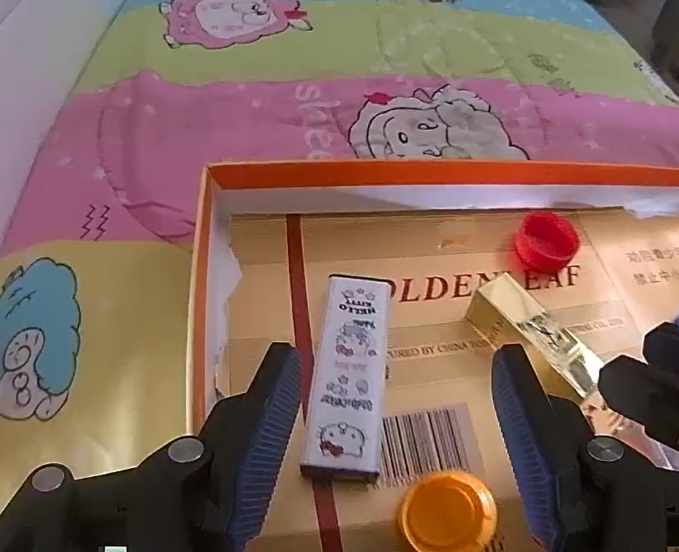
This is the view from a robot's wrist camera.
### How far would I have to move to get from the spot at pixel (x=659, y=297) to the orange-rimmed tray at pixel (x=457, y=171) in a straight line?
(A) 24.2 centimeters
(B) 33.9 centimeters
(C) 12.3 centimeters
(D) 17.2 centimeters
C

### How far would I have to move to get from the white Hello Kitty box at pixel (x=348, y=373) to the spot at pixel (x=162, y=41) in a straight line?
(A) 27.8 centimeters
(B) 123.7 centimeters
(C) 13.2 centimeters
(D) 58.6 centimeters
A

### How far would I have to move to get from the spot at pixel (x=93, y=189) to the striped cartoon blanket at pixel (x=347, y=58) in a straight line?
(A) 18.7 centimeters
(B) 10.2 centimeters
A

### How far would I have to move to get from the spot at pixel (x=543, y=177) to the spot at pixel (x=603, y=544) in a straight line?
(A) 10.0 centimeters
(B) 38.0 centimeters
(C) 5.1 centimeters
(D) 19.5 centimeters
D

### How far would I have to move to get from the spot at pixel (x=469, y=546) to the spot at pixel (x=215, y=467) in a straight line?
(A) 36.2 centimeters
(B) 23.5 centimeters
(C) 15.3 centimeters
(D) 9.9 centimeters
D

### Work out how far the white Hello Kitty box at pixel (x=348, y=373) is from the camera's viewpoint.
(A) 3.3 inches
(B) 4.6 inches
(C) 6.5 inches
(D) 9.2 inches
C

